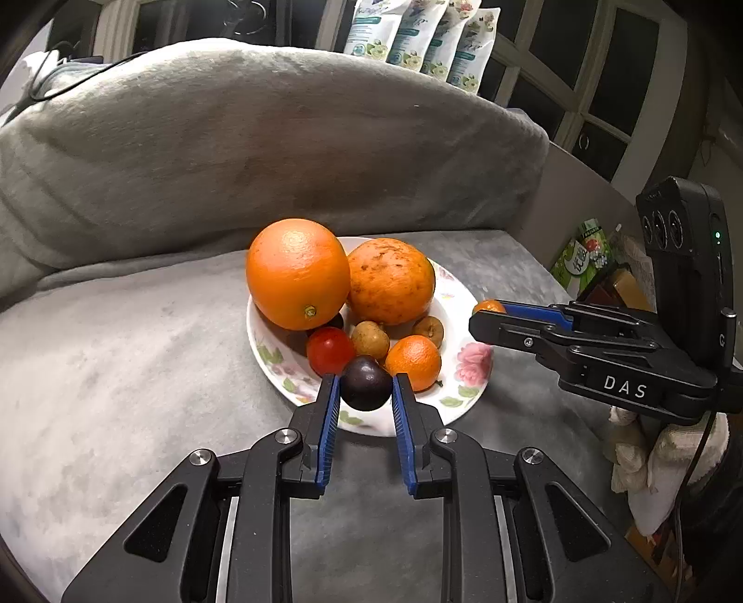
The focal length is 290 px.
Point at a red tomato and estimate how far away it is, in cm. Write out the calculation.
Position in the image: (331, 350)
Edges: (312, 367), (345, 334)
Size in the image = √((345 − 312)² + (367 − 334)²) = 47 px
True size ≈ 2.9 cm
Distance = focal length × true size ÷ size in the image = 290 × 2.9 ÷ 47 = 17.9 cm
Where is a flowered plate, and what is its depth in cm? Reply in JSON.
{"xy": [277, 348], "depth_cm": 16.8}
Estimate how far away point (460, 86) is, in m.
0.382
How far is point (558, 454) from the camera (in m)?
0.165
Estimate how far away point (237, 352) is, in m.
0.183
